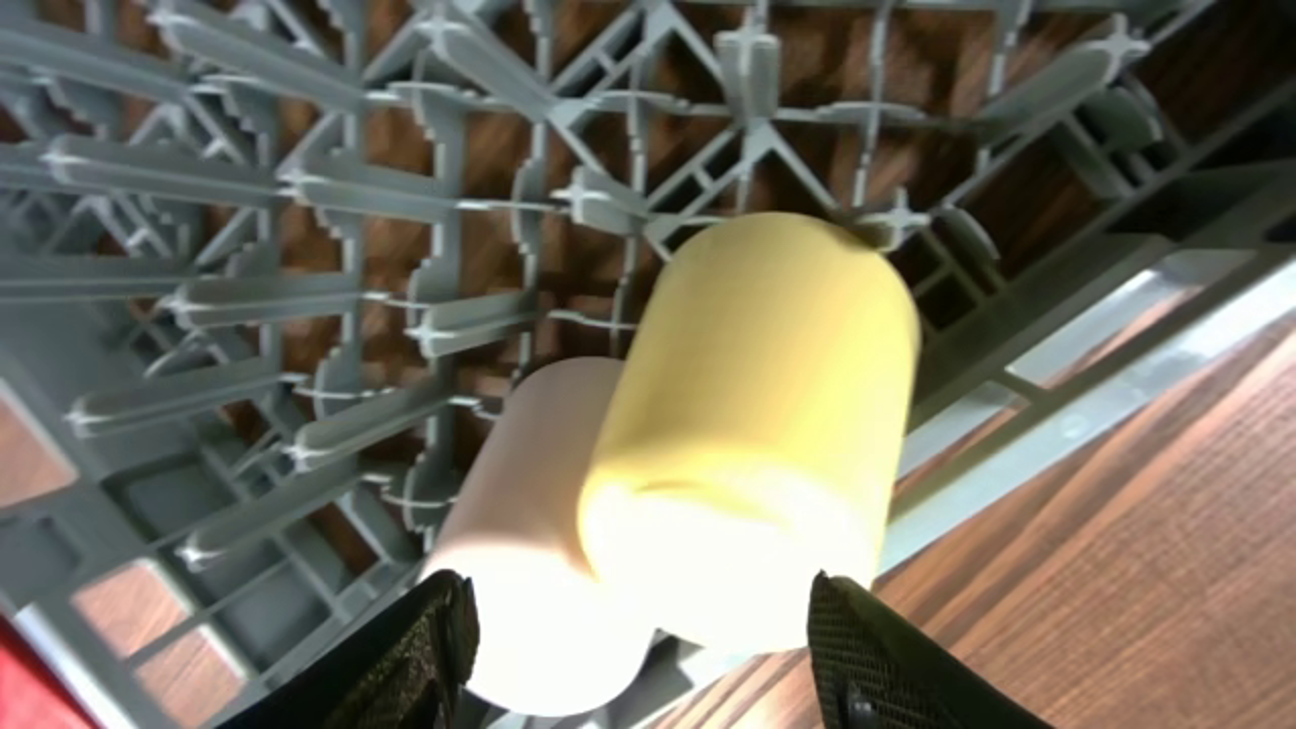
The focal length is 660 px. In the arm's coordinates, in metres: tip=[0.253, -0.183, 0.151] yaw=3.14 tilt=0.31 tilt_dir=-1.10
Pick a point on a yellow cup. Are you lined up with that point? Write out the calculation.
Yellow cup: at (736, 497)
Spot straight below the gripper: (669, 509)
Error right in the picture ≈ 0.013 m
Error up in the picture ≈ 0.004 m
Picture right, in the arm's axes = (cos(yaw), sin(yaw)) = (cos(3.14), sin(3.14)) = (-1.000, 0.002)
Picture up, in the arm's axes = (-sin(yaw), cos(yaw)) = (-0.002, -1.000)
Move = error right · picture right + error up · picture up = 0.013 · (-1.000, 0.002) + 0.004 · (-0.002, -1.000) = (-0.013, -0.004) m
Goal = tip + move = (0.253, -0.183) + (-0.013, -0.004) = (0.240, -0.187) m
Distance to move = √((-0.013)² + (-0.004)²) = 0.014 m
Lined up (within 0.02 m)? 0.014 < 0.02, so yes
